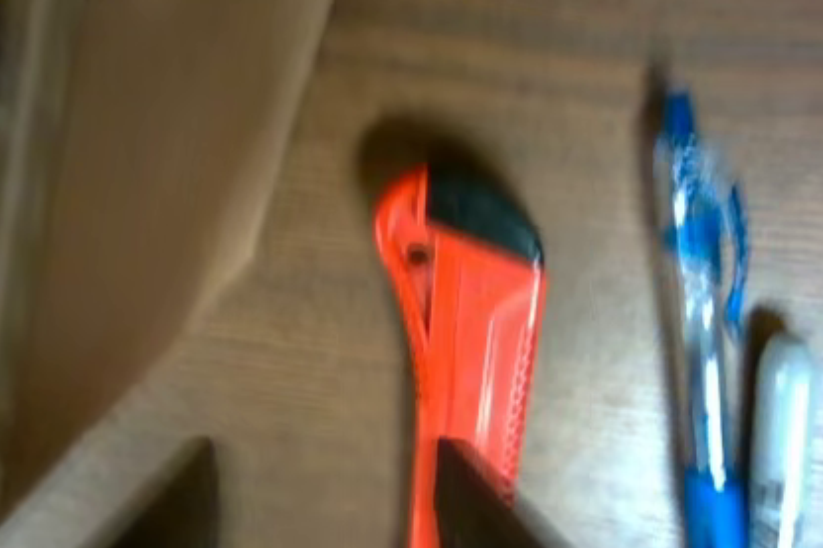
1. Along the approach direction, how far is the blue pen past the fingertips? No need to be exact.
Moving straight along its axis, the tool tip reaches the level of the blue pen after 54 millimetres.
2. which direction should the robot hand go, and how much, to face the blue pen straight on
No need to be exact.
To center the blue pen on the tool axis, the gripper moves 79 millimetres to the right and 18 millimetres up.
3. How should I move — left/right, up/down — so the gripper aims at the orange utility knife? No need to be exact.
To aim the arm at the orange utility knife, jog it 27 millimetres to the right and 12 millimetres up.
4. Along the gripper's forward direction, how far do the fingertips have left to the orange utility knife? No need to be exact.
The gripper's remaining advance to be level with the orange utility knife is 54 millimetres.
